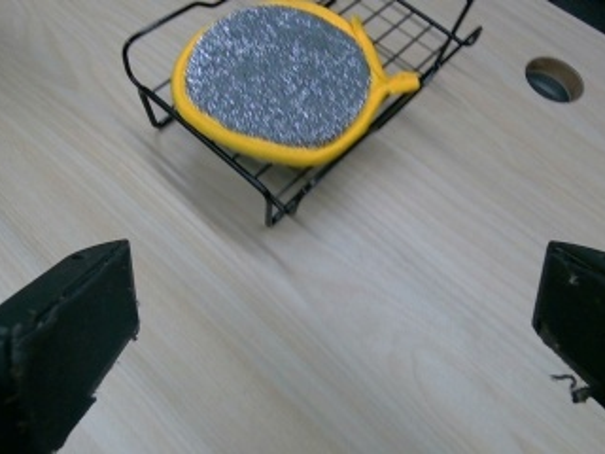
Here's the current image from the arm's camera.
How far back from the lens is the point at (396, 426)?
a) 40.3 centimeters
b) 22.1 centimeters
b

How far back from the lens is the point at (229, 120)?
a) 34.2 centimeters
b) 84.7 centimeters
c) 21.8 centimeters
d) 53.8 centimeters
c

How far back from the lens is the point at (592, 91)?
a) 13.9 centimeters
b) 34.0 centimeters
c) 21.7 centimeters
b

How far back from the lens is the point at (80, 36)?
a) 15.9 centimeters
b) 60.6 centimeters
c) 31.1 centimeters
c

